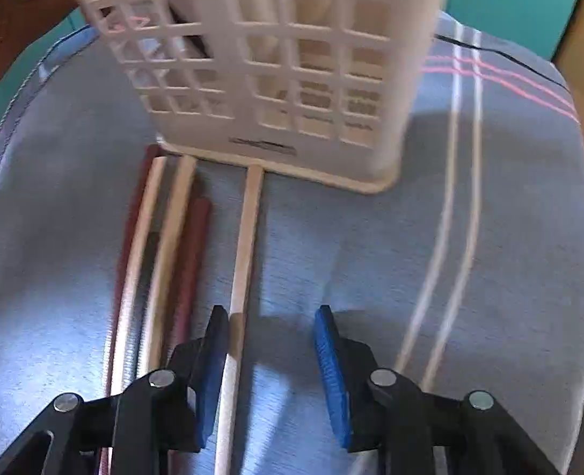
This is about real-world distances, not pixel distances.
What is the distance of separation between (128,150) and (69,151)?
0.046 metres

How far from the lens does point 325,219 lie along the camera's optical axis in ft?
0.484

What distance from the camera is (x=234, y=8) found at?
0.276 feet

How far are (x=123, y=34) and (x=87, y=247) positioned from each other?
0.108 m

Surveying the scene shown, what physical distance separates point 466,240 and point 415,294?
0.035 m

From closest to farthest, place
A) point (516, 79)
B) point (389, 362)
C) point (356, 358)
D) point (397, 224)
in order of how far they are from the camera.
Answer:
1. point (356, 358)
2. point (389, 362)
3. point (397, 224)
4. point (516, 79)

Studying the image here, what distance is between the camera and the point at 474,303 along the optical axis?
121mm

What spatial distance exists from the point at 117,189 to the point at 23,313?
0.297 feet

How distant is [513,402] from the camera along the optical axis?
0.327ft

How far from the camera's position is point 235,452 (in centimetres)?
10.7

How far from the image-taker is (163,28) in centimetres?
9.6

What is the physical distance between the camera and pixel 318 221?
0.147 m

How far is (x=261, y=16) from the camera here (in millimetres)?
89

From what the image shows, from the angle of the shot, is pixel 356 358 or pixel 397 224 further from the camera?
pixel 397 224

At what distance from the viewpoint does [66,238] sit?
0.500 feet

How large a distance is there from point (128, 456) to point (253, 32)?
4.75 inches

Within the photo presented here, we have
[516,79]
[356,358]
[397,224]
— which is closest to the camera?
[356,358]

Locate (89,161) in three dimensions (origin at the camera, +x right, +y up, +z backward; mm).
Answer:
(-123, 47, -171)

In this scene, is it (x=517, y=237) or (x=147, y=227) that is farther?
(x=147, y=227)

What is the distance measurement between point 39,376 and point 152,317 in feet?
0.255

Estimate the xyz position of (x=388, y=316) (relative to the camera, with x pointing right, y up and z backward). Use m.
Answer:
(0.039, -0.031, -0.126)

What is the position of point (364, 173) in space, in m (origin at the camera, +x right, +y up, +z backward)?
(0.033, 0.029, -0.146)

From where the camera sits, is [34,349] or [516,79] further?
[516,79]
